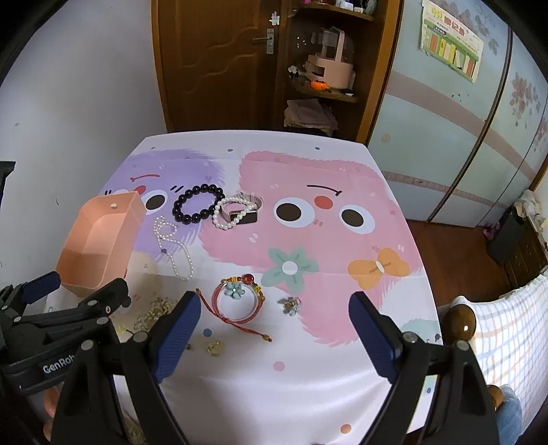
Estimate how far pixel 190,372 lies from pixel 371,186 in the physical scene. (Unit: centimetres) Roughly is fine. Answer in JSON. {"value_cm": 45}
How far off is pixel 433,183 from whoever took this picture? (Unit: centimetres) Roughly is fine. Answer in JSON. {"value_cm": 99}
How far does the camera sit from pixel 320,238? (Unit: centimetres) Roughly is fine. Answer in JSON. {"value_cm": 31}
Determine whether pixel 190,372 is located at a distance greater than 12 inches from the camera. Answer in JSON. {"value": false}
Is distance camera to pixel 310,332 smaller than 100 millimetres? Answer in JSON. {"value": false}
